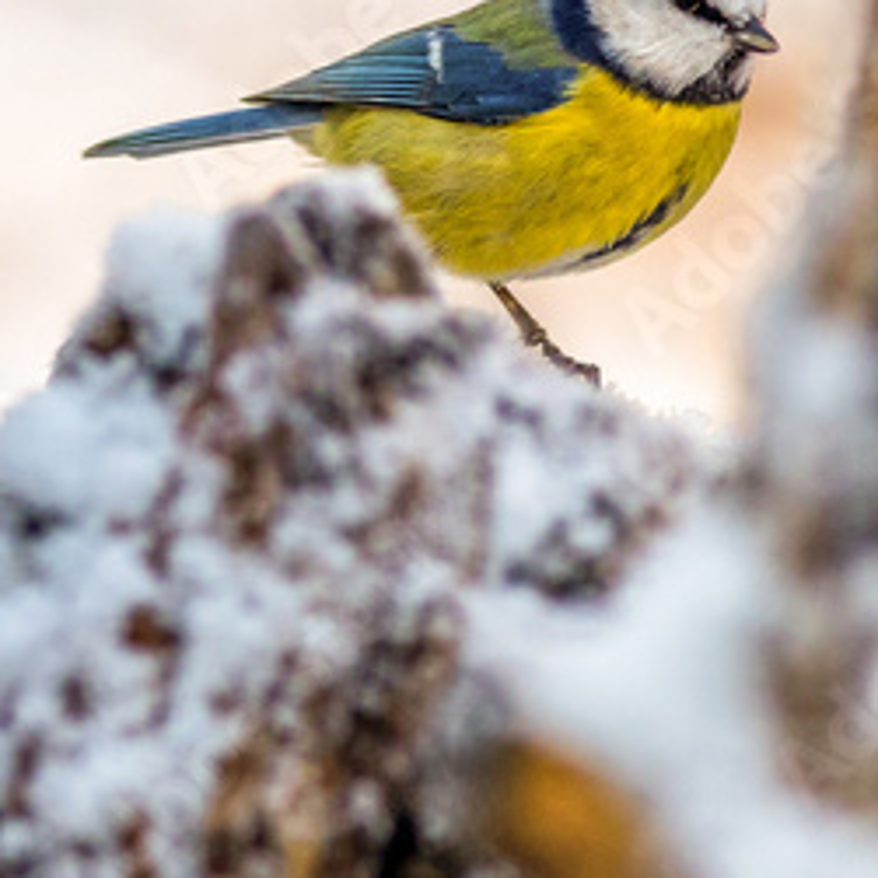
The camera is separated from the bird by 20.1in.
The estimated depth of the spot at (390,281) from the camera is 12.8in.
The distance from the camera to the spot at (232,358) comes out to 12.6in.
The depth of the spot at (327,400) is 12.4in.
